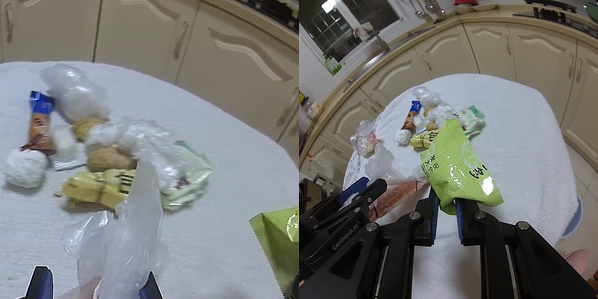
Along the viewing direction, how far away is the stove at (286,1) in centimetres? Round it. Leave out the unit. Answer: 75
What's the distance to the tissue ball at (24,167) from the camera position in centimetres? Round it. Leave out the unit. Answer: 23
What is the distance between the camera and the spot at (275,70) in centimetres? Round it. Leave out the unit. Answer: 77
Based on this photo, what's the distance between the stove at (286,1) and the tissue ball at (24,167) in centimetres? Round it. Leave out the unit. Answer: 87
